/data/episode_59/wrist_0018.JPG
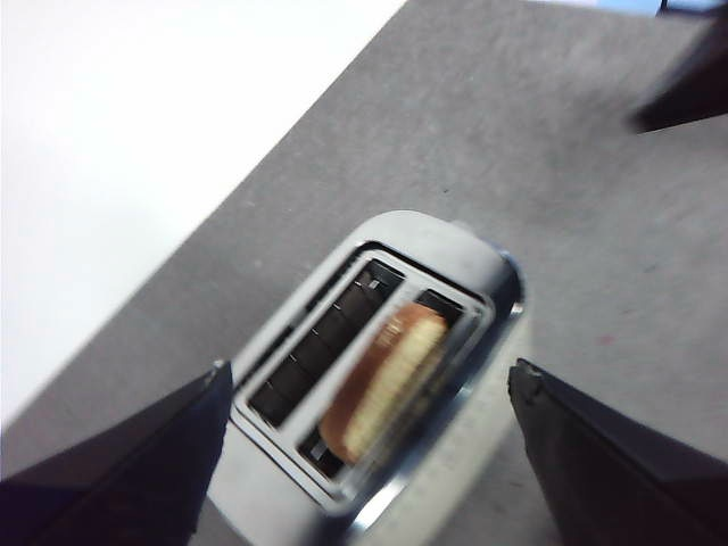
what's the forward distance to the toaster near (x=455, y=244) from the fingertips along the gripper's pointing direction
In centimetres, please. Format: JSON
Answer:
{"estimate_cm": 24.6}
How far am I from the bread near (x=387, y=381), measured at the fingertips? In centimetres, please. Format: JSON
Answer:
{"estimate_cm": 18.3}
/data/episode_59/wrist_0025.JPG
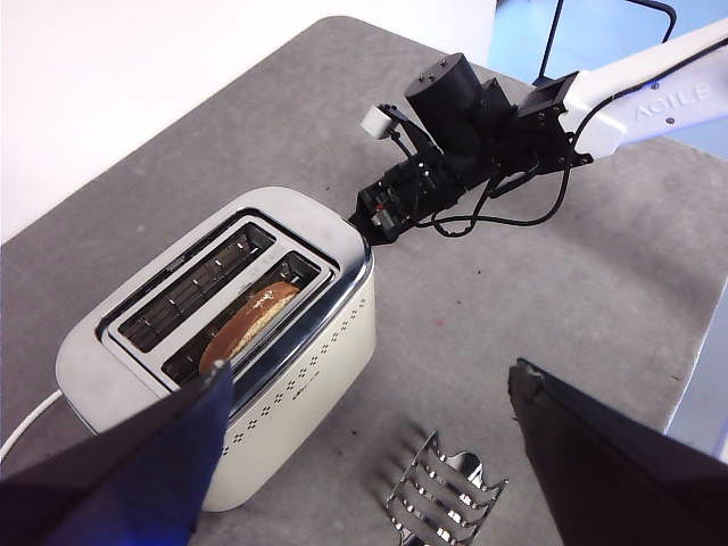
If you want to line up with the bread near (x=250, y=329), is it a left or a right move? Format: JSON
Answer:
{"estimate": "left"}
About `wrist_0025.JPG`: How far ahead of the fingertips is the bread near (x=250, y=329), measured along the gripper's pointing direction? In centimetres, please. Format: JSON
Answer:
{"estimate_cm": 24.1}
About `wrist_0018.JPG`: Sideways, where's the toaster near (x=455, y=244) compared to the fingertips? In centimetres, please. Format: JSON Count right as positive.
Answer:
{"right_cm": 6.1}
